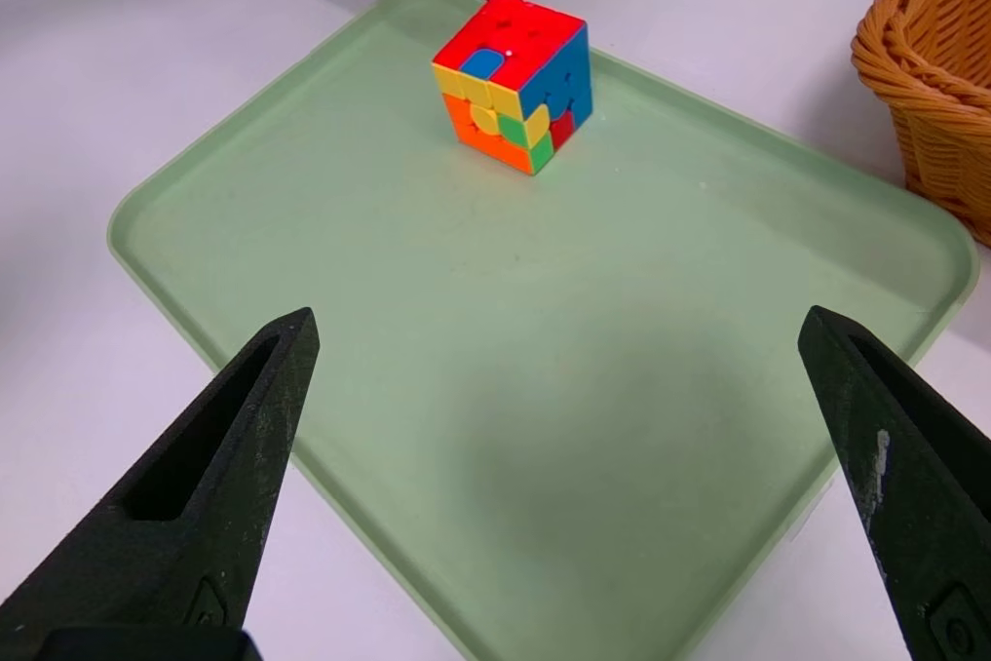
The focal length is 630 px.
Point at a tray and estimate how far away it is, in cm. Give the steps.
Pixel: (362, 274)
Edge pixels: (329, 500), (752, 121)
Apparent size = √((752 − 329)² + (500 − 121)²) = 568 px
Physical size ≈ 27.3 cm
Distance = focal length × physical size / apparent size = 630 × 27.3 / 568 = 30.3 cm
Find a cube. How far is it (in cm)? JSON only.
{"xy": [513, 84], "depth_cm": 28.9}
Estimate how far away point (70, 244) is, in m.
0.383
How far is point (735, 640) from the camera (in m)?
0.220
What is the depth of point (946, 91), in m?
0.210
